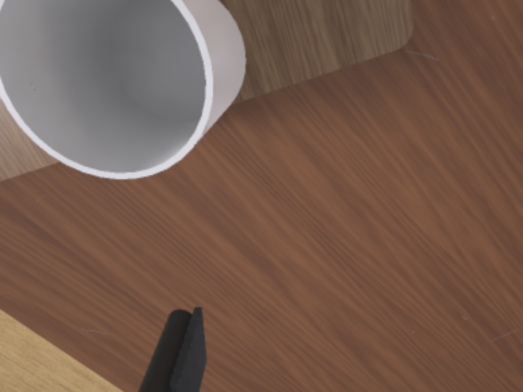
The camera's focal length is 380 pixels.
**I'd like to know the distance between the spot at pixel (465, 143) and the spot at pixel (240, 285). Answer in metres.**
0.216 meters

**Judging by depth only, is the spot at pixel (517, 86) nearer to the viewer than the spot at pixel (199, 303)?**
yes

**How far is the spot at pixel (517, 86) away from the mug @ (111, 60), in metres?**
0.276 meters

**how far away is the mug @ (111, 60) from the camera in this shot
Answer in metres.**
0.257 meters

